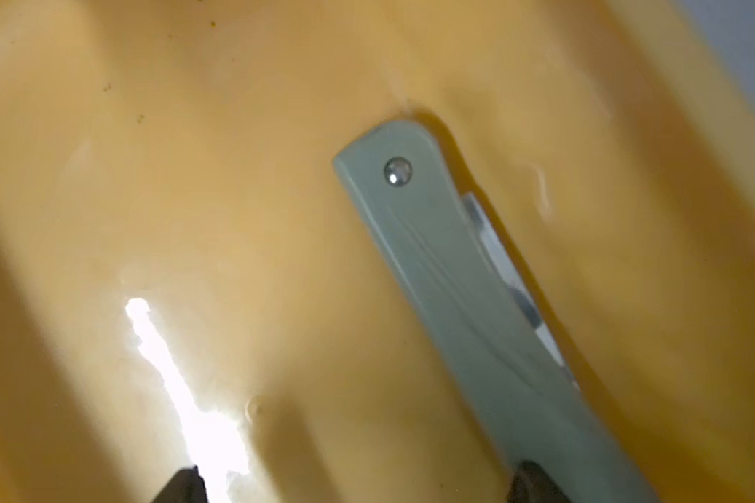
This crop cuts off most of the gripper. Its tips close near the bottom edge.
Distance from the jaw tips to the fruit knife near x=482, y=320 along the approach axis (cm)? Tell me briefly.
That'd be 2.3 cm.
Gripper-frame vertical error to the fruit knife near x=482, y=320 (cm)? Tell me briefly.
The gripper should go 2.2 cm up.
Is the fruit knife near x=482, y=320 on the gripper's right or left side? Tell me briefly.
That's right.
